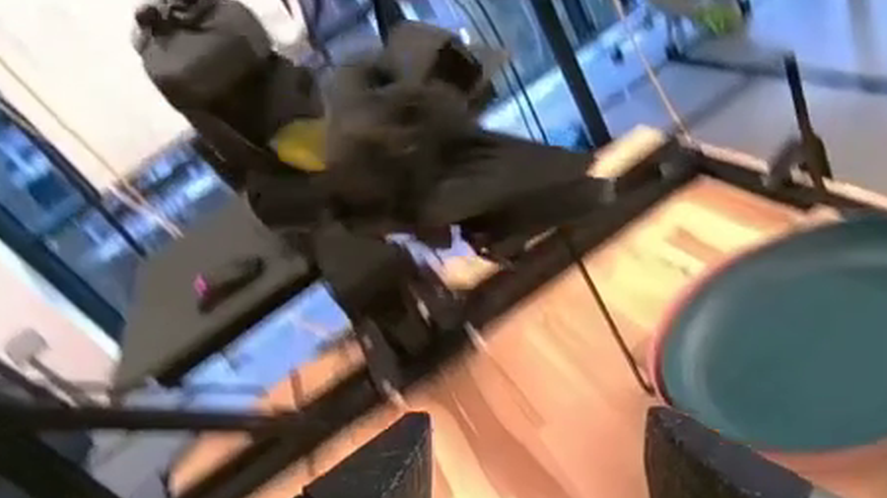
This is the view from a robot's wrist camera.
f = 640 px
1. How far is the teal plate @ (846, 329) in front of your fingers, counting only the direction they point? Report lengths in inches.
11.0 in
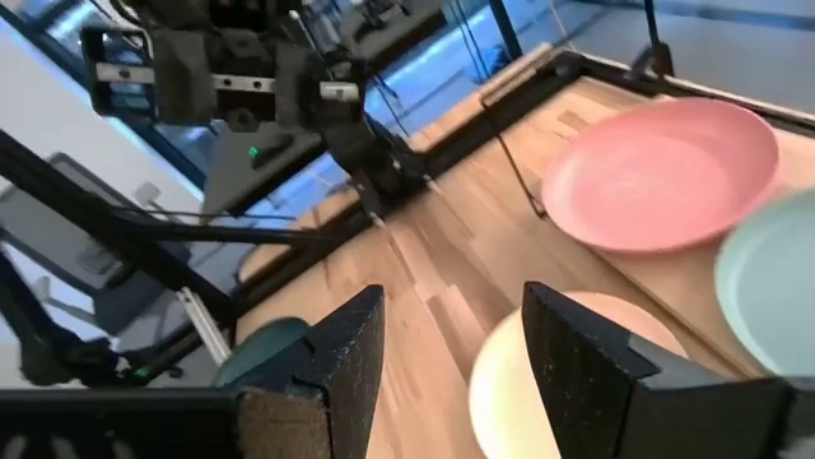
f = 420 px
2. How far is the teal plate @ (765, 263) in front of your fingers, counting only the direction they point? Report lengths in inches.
6.9 in
